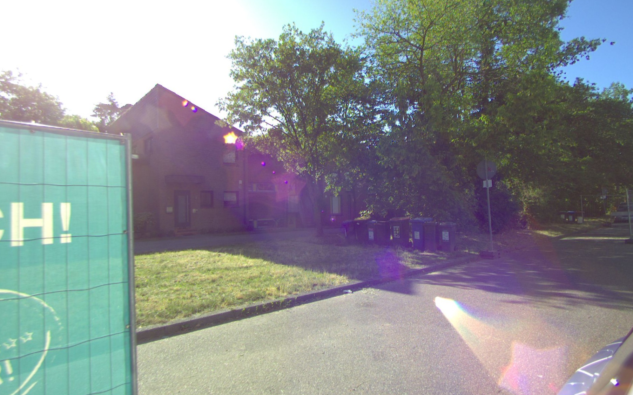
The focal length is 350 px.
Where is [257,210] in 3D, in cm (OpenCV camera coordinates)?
(-462, 99, 2699)

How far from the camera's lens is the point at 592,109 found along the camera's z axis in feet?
81.7

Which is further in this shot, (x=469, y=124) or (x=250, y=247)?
(x=250, y=247)

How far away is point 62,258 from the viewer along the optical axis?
36.0 ft

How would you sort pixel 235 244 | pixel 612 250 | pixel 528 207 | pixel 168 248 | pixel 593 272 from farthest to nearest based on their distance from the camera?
pixel 528 207 → pixel 235 244 → pixel 168 248 → pixel 612 250 → pixel 593 272

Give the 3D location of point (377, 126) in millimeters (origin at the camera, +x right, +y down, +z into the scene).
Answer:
(3498, -3896, 19990)

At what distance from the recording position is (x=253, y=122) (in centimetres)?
1459

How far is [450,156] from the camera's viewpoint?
36.9ft

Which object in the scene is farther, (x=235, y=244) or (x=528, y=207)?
(x=528, y=207)

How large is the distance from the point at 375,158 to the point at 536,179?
8.85 metres

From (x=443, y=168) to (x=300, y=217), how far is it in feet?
67.1

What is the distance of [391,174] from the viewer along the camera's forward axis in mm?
11108

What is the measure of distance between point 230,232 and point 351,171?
36.7ft

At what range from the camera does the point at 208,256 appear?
34.3 ft

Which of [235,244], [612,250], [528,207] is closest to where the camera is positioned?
[612,250]

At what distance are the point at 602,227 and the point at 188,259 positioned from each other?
78.7 ft

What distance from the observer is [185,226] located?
69.4 feet

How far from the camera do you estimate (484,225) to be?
54.6ft

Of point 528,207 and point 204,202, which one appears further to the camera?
point 204,202

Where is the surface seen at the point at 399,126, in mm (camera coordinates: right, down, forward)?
(2200, -1837, 9348)

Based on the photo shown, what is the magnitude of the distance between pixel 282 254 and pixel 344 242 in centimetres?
402

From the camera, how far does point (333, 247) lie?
12288 mm

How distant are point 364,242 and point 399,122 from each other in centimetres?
518
